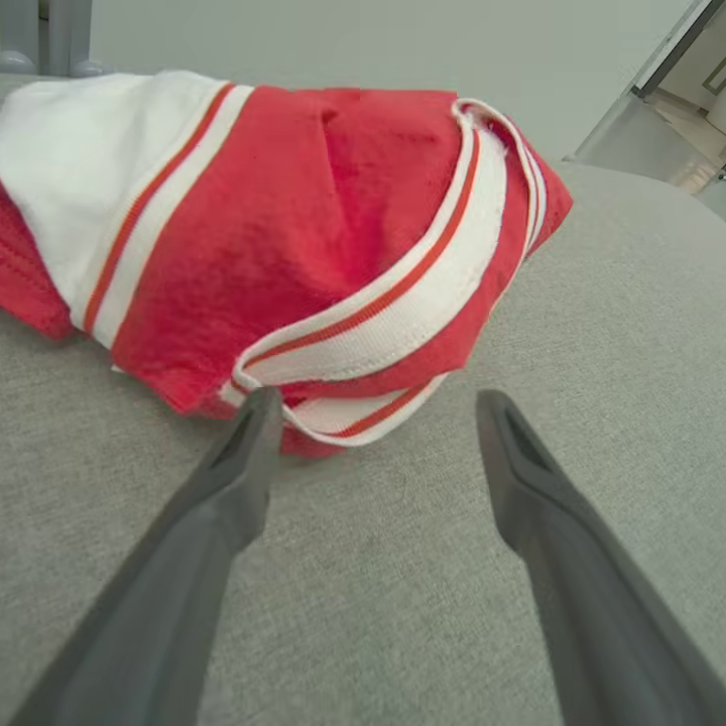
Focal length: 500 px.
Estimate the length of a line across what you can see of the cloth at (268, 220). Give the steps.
Physical size ~ 16.7 cm
Edges: (32, 83), (474, 340)
Size in the image = sqrt((474 - 32)**2 + (340 - 83)**2) = 511 px
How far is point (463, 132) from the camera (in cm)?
16.4
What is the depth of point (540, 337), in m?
0.285
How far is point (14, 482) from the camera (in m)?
0.141
